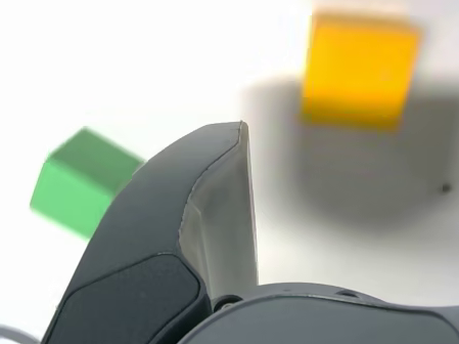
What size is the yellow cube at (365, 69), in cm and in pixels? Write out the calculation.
Real size ≈ 4.1 cm
Endpoints: (305, 63), (412, 74)
Apparent size = √((412 − 305)² + (74 − 63)²) = 108 px
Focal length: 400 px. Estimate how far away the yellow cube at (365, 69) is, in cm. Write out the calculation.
Distance from the camera = focal length × real size / apparent size = 400 × 4.1 / 108 = 15.2 cm
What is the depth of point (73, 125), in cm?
23.3
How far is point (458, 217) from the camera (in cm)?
22.4
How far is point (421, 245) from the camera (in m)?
0.238
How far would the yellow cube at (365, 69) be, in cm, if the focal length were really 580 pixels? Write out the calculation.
Distance from the camera = focal length × real size / apparent size = 580 × 4.1 / 108 = 22.0 cm
